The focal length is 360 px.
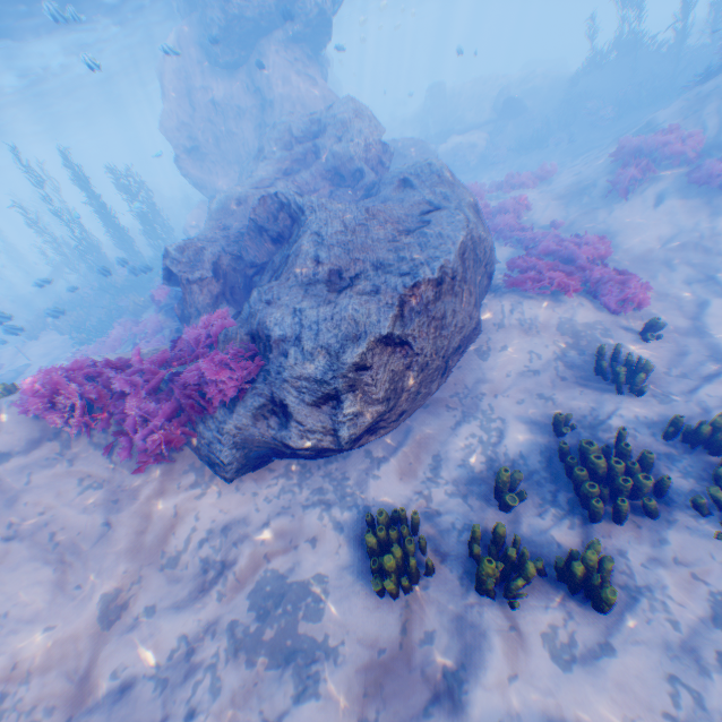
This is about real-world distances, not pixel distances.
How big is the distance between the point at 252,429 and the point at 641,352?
7618 mm

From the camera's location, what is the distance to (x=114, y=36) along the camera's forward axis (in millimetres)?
22595

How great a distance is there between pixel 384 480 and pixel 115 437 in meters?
4.51

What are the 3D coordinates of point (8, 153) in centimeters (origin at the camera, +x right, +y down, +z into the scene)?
(-4236, -2497, 4354)

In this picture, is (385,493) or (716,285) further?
(716,285)

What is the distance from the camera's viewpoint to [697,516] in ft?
15.8

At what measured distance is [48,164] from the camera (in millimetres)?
66386

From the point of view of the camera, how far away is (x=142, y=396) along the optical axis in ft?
19.8

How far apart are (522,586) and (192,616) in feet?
13.8

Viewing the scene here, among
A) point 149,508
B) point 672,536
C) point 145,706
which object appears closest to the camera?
point 145,706

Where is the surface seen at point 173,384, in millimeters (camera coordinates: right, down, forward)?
(-3053, 377, 5907)

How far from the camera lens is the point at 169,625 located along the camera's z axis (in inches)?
181

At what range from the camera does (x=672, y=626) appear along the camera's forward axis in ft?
13.0

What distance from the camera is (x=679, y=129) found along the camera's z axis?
12.6 metres

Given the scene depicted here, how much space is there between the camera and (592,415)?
6.41 metres

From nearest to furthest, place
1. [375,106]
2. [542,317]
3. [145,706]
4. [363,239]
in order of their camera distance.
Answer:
[145,706]
[363,239]
[542,317]
[375,106]

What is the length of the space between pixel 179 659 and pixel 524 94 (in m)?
34.4

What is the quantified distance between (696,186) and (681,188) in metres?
0.45

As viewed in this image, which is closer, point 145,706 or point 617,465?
point 145,706

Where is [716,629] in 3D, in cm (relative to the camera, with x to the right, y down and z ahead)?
(380, 287, 386)

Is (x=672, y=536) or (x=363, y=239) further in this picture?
(x=363, y=239)

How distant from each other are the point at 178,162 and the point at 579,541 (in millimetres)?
23690

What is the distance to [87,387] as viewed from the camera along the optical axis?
19.0 feet
